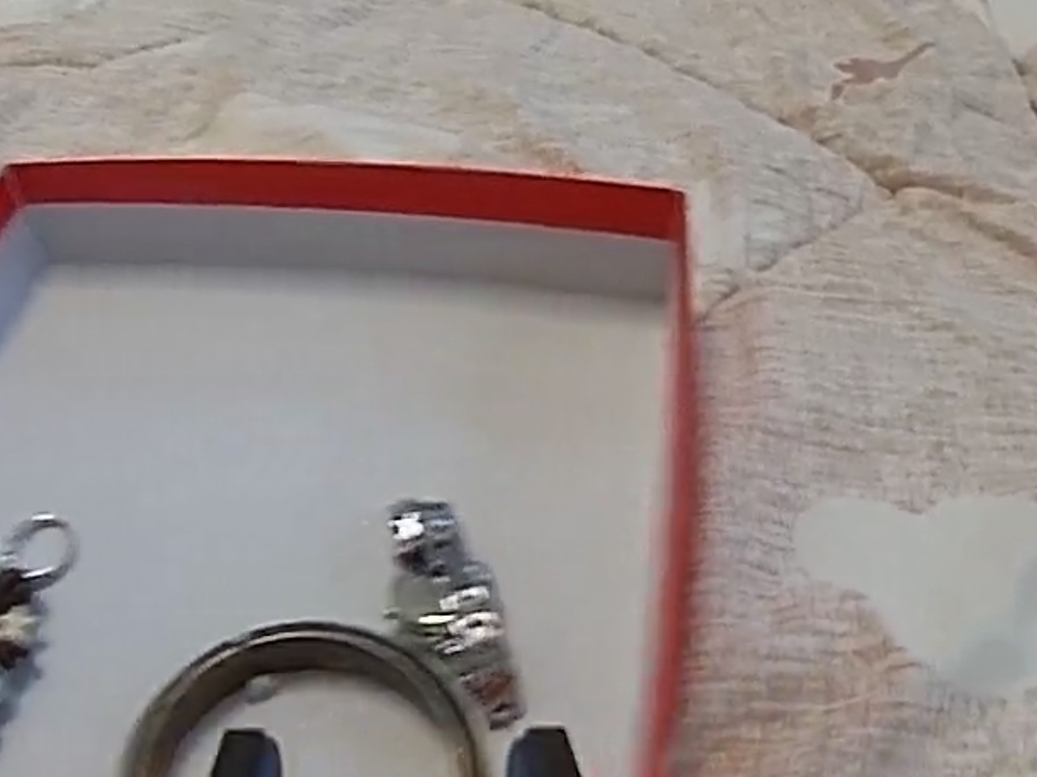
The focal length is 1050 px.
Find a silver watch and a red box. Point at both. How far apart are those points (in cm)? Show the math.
Silver watch: at (453, 609), depth ≈ 22.8 cm
Red box: at (674, 431), depth ≈ 23.2 cm
Difference in the image plane ≈ 6.4 cm
Depth difference = 23.2 − 22.8 = 0.4 cm
Total distance = √(difference in the image plane² + depth difference²) = √(6.4² + 0.4²) = 6.4 cm
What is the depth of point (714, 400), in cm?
25.6
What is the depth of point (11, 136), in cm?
38.8
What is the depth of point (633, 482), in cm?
25.0
